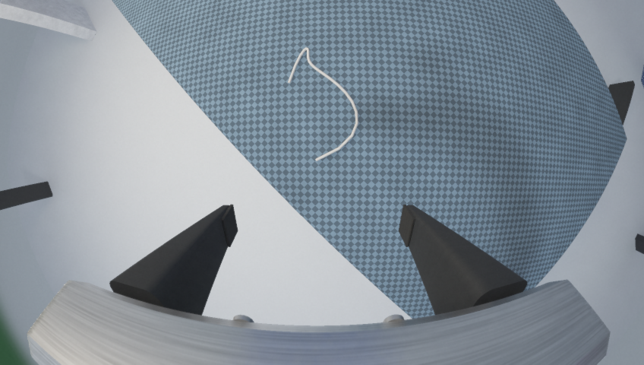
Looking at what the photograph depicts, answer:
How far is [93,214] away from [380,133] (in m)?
2.10

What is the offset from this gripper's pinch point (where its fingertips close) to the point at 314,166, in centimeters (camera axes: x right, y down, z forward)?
(-1.0, -4.5, 28.0)

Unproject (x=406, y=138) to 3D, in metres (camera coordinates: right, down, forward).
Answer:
(0.139, -0.072, 0.378)

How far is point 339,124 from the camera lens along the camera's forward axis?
388 millimetres

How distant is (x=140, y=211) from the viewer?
1184 millimetres

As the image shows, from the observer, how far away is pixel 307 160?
0.40m

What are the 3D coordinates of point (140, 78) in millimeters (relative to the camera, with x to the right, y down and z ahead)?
(-1080, -616, 1064)

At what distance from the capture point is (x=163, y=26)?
0.40 m

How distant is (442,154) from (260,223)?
0.90 metres

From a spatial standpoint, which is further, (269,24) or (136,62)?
(136,62)

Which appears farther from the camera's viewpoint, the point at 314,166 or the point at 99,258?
the point at 99,258

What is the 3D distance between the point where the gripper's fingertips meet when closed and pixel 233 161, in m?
1.03

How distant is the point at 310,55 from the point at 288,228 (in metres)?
0.83

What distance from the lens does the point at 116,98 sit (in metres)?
1.10

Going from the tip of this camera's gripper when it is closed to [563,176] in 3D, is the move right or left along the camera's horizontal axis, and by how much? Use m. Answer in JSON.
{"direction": "right", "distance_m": 0.529}

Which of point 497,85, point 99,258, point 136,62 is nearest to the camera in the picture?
point 497,85

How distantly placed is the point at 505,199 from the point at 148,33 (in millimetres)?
865

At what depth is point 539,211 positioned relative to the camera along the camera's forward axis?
36.0cm

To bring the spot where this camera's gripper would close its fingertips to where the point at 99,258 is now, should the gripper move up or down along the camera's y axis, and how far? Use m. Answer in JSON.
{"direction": "down", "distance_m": 0.611}

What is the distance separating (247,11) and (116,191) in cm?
151.5

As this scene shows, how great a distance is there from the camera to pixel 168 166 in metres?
1.11

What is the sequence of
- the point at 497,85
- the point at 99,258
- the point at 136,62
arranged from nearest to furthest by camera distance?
the point at 497,85 < the point at 136,62 < the point at 99,258

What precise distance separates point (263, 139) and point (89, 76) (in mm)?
1982

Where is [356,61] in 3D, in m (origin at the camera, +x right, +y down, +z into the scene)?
(0.058, -0.201, 0.369)

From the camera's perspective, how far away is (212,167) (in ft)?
3.54

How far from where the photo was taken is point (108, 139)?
1153 millimetres
